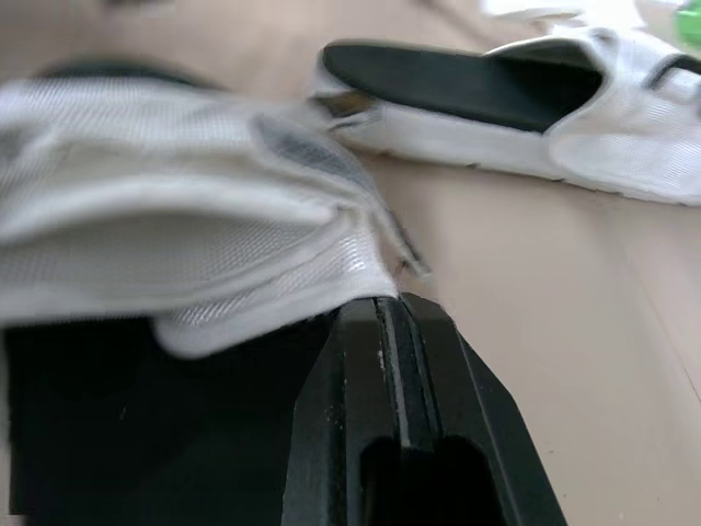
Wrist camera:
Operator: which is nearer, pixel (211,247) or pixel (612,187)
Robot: Looking at pixel (211,247) and pixel (612,187), the camera sits closer to pixel (211,247).
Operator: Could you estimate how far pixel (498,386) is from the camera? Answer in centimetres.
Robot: In camera coordinates, pixel (498,386) has a depth of 6.5cm.
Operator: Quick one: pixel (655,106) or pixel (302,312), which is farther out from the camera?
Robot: Seen from the camera, of pixel (302,312) and pixel (655,106) the further one is pixel (655,106).
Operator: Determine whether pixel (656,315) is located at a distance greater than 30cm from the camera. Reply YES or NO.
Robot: NO.
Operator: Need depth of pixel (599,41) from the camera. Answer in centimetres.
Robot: The camera sees pixel (599,41) at a depth of 19.2cm.
